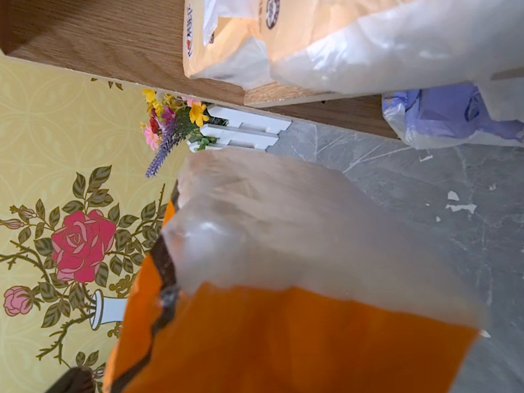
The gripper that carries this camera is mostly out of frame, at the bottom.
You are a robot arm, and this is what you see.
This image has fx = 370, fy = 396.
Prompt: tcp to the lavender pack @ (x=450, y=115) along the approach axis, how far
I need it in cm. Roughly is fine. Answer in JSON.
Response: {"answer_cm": 17}

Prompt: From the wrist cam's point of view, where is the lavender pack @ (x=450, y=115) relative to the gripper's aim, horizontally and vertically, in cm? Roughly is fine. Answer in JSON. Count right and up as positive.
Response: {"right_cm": 14, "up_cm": 2}

